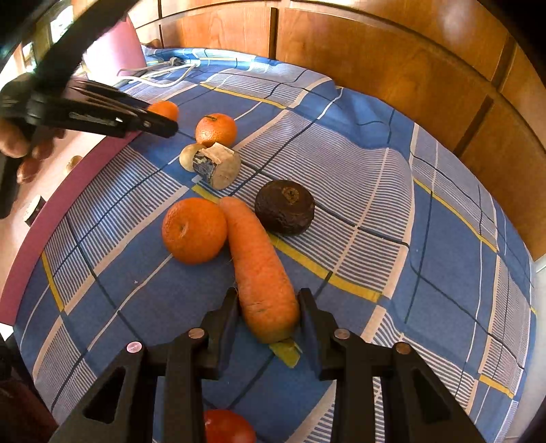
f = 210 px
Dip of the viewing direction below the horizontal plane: 57 degrees
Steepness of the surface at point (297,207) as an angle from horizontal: 9 degrees
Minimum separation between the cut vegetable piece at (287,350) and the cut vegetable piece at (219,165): 11.5 centimeters
